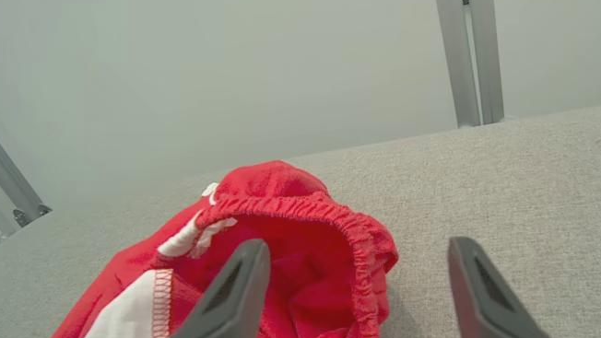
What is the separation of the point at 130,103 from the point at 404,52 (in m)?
0.52

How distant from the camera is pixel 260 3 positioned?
2.413 ft

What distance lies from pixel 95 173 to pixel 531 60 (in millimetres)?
869

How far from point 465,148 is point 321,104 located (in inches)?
16.54

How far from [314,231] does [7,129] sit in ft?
3.43

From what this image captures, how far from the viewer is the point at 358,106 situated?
0.77 m

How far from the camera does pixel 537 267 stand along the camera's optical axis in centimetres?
23.3

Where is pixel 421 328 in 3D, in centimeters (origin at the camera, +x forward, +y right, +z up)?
(22.6, 6.3, -8.3)

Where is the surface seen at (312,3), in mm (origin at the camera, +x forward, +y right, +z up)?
(711, 21, 248)

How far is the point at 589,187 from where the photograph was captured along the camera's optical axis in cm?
27.9

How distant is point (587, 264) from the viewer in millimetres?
223

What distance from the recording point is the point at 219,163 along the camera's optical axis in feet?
2.96

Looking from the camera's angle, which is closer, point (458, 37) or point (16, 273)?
point (16, 273)

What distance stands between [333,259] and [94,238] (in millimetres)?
353

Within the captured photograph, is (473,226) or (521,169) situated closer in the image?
(473,226)

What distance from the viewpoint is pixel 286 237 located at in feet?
0.65

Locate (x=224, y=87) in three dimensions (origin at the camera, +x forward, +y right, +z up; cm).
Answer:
(82.4, -13.0, 13.9)

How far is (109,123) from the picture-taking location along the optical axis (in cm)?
93.6

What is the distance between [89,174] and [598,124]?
3.159ft

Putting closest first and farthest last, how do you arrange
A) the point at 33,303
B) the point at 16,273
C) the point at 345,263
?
1. the point at 345,263
2. the point at 33,303
3. the point at 16,273

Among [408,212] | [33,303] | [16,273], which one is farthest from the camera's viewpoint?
[16,273]

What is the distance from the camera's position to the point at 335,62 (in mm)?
743

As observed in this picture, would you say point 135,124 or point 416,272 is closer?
point 416,272
